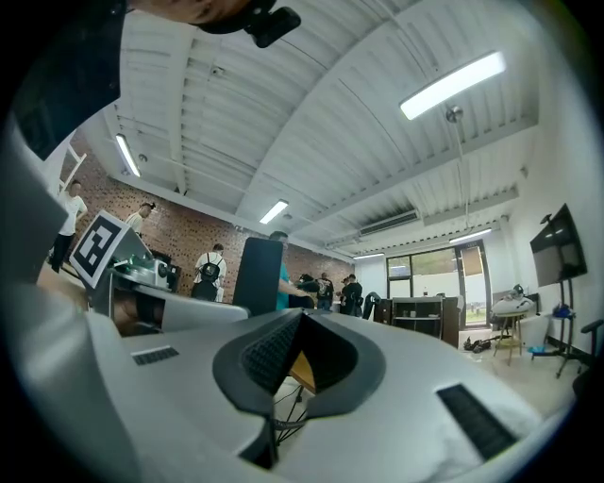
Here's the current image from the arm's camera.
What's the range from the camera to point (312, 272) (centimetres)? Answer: 479.7
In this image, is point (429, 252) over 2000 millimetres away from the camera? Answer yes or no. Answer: yes
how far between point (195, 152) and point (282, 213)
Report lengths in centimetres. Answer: 240.7
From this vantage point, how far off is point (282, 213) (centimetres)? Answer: 373.4
